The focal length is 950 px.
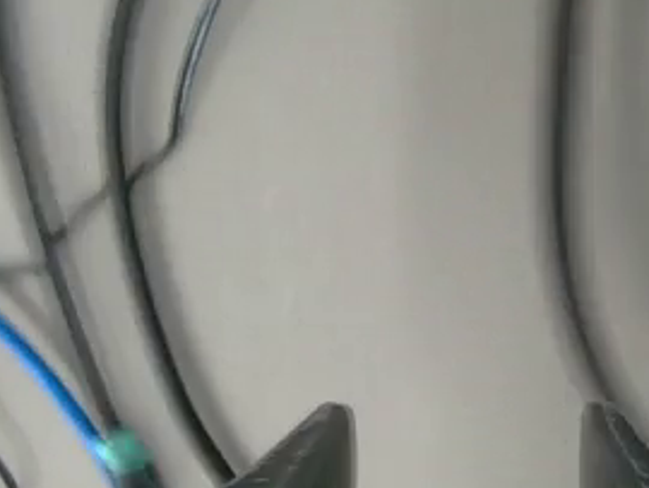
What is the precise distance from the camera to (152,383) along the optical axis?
29.2cm

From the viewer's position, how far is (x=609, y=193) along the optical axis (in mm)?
187

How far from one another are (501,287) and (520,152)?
0.103ft

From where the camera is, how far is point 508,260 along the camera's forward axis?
0.206m

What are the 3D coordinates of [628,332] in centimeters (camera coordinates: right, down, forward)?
(6.4, 1.9, 19.2)

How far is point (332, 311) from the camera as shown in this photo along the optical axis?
0.241 meters

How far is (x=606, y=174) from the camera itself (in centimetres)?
18.6

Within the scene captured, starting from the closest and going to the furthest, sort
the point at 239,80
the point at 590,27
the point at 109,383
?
the point at 590,27 → the point at 239,80 → the point at 109,383

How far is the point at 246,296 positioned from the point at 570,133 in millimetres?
105

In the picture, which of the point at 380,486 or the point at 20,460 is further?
the point at 20,460

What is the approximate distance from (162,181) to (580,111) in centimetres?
12.3

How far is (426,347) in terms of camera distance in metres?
0.225

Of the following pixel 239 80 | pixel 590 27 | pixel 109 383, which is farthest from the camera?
pixel 109 383

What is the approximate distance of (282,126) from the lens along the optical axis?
0.234 m

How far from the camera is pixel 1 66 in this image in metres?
0.291

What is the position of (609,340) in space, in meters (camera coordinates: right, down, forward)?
(0.061, 0.021, 0.196)

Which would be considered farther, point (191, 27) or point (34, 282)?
point (34, 282)

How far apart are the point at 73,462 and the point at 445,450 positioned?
0.150 m

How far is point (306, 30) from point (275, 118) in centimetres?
2.4

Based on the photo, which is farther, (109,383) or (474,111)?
(109,383)

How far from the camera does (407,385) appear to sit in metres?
0.232

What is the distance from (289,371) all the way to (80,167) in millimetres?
85

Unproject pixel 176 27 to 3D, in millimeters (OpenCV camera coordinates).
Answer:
(-35, -53, 245)
